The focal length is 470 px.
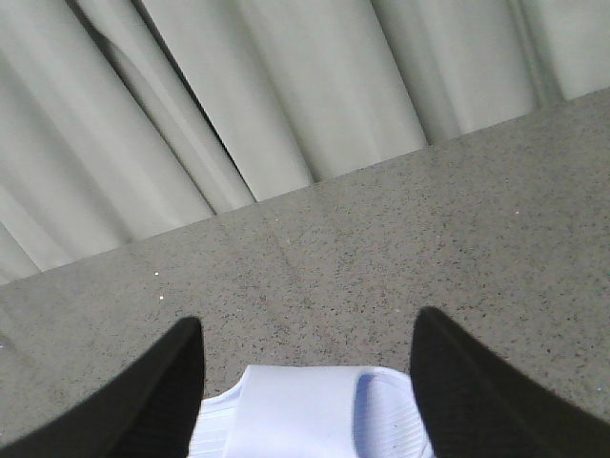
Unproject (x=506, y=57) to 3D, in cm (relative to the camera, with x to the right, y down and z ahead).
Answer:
(23.1, -18.8, 54.9)

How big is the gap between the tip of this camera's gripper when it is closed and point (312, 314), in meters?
0.32

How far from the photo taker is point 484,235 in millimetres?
427

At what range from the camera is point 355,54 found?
564 millimetres

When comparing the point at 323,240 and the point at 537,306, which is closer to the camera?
the point at 537,306

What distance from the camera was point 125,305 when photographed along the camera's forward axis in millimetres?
607

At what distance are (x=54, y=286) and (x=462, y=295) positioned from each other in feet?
2.16

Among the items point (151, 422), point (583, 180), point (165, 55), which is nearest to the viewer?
point (151, 422)

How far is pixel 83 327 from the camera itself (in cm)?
60.4

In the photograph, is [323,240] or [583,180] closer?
[583,180]

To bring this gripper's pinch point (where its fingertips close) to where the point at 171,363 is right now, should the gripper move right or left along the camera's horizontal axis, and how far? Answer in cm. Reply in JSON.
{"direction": "left", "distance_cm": 2.7}

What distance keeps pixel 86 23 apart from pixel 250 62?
22.7 centimetres

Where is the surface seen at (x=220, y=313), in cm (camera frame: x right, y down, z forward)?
(-9.4, 10.1, 49.9)

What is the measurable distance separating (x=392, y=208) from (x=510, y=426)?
1.538ft

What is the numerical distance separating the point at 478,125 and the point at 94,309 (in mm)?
558

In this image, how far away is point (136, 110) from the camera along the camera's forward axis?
26.03 inches

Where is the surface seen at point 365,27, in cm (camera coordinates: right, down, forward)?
(6.6, -22.4, 54.8)

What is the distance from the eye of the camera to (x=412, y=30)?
1.819 ft

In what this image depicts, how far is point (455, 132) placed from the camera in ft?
2.00

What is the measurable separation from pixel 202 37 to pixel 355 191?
26.8cm

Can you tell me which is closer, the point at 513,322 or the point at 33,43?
the point at 513,322

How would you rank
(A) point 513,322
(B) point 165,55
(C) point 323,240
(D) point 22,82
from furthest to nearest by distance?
(D) point 22,82 → (B) point 165,55 → (C) point 323,240 → (A) point 513,322

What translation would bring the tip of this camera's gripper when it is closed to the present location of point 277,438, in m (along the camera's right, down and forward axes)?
(-0.019, 0.096, 0.158)

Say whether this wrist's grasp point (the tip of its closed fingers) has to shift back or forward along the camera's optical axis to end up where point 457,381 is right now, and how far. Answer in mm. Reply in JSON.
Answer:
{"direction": "back", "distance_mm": 30}

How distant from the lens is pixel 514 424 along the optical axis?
0.221 ft

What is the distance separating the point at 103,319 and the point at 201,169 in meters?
0.24

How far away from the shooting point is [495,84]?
56.3 centimetres
